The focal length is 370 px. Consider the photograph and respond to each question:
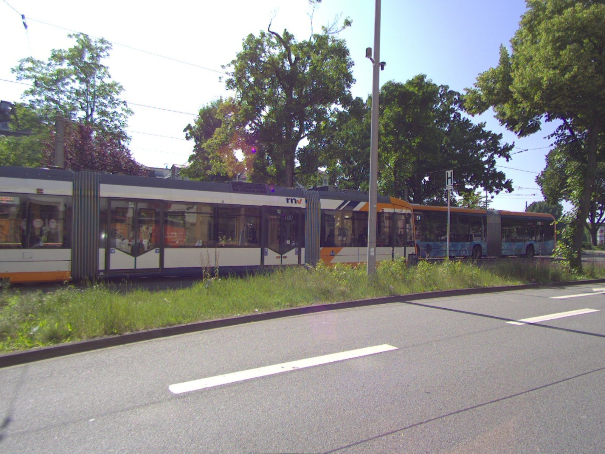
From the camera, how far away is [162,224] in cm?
1163

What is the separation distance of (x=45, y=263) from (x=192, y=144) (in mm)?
33600

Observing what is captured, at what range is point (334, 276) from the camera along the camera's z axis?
930 cm

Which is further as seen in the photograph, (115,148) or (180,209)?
(115,148)

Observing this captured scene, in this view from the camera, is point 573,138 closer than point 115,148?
Yes

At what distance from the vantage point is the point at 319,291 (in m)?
8.42

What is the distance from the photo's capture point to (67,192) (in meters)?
10.4

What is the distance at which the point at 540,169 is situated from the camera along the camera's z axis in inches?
2029

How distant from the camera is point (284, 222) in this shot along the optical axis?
639 inches

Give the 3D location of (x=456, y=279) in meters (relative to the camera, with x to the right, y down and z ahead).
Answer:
(4.39, 1.43, 10.78)

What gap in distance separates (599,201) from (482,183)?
15693 mm

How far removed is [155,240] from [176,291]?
4102mm

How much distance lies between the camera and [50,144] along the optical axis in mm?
20687

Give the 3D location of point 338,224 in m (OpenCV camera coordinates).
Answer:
(1.46, -0.08, 15.30)

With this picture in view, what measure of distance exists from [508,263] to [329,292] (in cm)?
867

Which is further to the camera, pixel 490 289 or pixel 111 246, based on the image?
pixel 111 246

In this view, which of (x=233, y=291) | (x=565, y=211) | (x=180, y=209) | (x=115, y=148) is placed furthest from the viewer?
(x=115, y=148)

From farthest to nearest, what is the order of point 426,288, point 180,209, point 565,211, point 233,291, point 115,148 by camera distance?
point 115,148
point 565,211
point 180,209
point 426,288
point 233,291

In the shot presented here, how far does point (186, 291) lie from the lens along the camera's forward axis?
8.08 meters

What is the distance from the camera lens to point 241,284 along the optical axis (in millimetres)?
8694

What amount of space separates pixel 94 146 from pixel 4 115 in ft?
42.3

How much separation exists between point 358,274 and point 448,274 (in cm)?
331

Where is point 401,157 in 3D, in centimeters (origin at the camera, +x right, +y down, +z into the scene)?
(735, -501, 2814)
